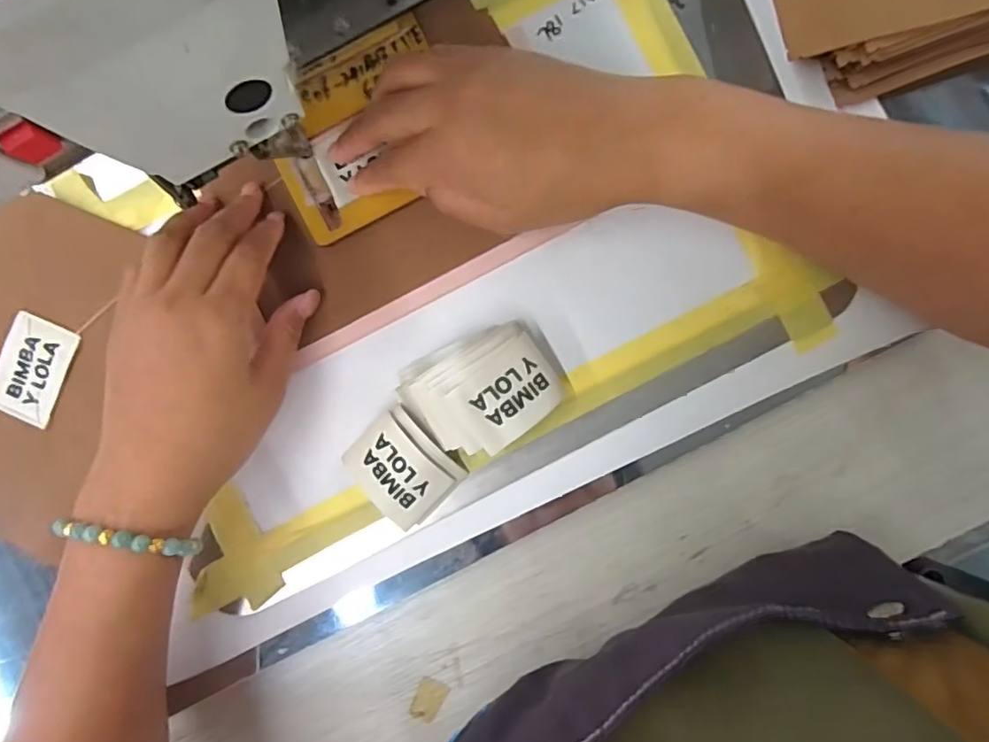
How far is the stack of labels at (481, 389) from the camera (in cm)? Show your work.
Endpoints: (428, 429), (544, 348)
Actual size ≈ 7.5 cm
Apparent size = √((544 - 428)² + (429 - 348)²) = 141 px
Focal length ≈ 560 px
Depth = focal length × actual size / apparent size = 560 × 7.5 / 141 = 29.8 cm
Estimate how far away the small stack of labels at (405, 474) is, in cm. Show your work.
Endpoints: (364, 432), (438, 506)
Actual size ≈ 5.8 cm
Apparent size = √((438 - 364)² + (506 - 432)²) = 105 px
Depth = focal length × actual size / apparent size = 560 × 5.8 / 105 = 30.9 cm
